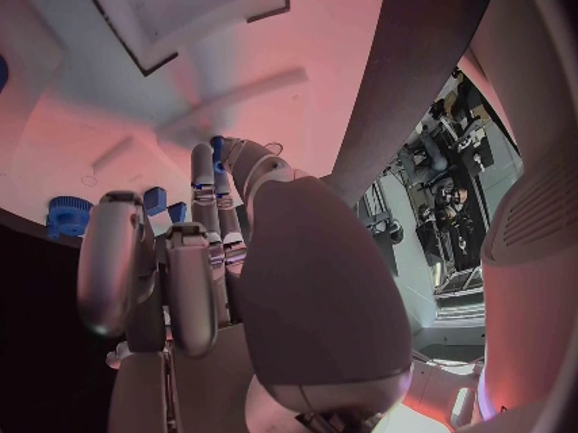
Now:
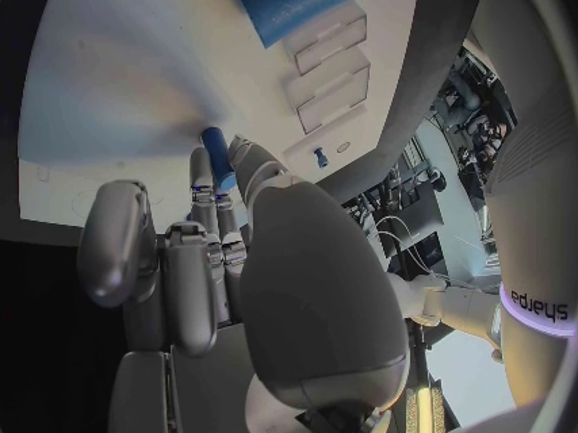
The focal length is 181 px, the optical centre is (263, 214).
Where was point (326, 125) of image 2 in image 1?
[227, 91]
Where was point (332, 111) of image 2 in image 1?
[205, 30]
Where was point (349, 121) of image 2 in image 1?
[273, 92]
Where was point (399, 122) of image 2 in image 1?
[368, 143]
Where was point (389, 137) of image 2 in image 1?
[350, 163]
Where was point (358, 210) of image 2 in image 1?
hidden
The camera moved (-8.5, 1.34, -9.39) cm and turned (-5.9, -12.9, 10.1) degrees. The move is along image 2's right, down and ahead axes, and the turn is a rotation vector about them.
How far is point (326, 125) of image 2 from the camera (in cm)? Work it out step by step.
In image 1: (227, 91)
Lens distortion: too large to triangulate
Depth ~ 19.5 cm
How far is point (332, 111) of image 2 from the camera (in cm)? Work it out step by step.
In image 1: (205, 30)
Lens distortion: too large to triangulate
Depth ~ 15.0 cm
